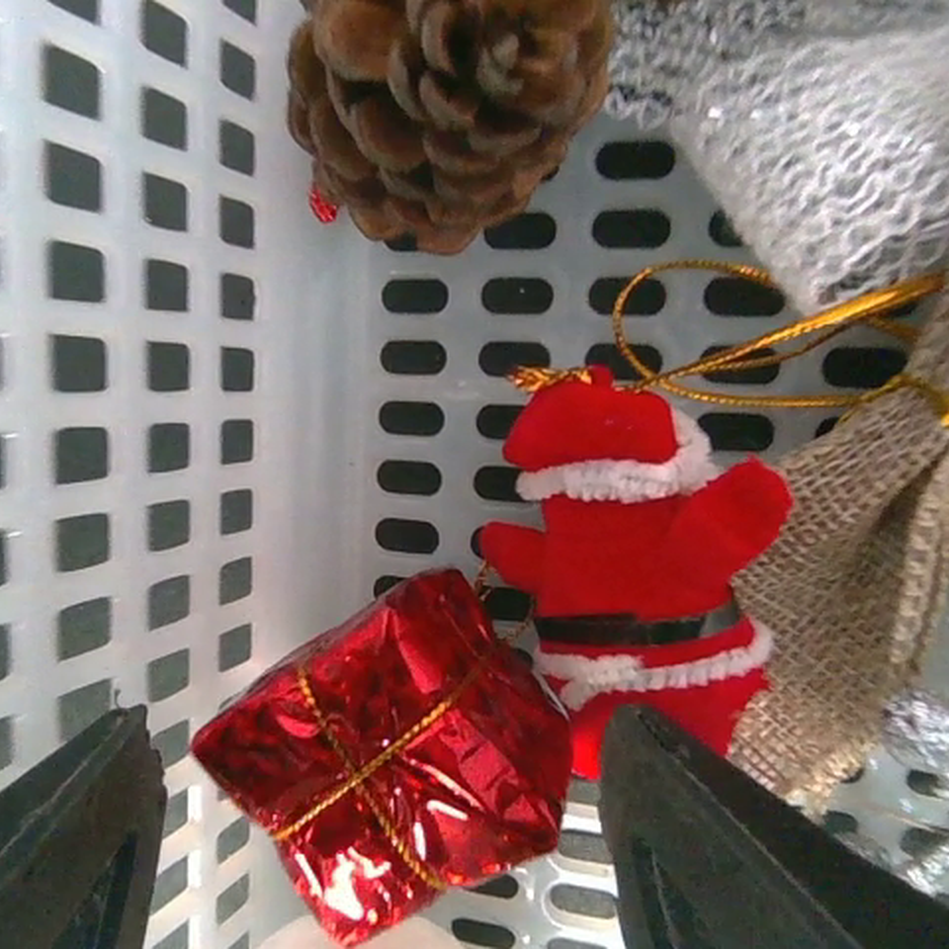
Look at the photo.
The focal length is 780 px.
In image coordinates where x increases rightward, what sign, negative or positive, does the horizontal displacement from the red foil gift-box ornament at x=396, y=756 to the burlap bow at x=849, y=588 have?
positive

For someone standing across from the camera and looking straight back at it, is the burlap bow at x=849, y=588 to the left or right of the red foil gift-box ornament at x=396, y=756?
left

